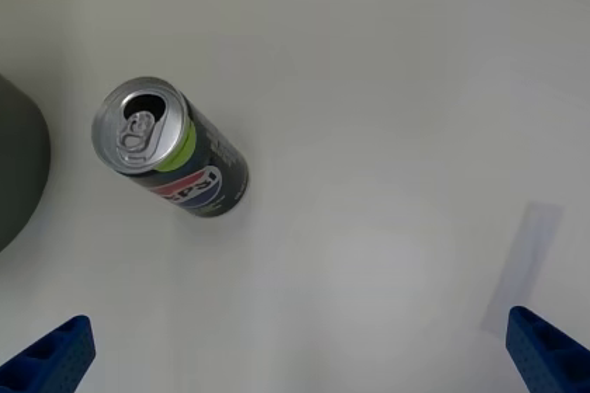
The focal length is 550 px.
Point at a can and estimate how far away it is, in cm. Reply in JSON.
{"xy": [152, 134], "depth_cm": 27.5}
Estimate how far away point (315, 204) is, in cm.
35.4
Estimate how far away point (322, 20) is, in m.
0.392
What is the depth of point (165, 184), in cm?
29.0
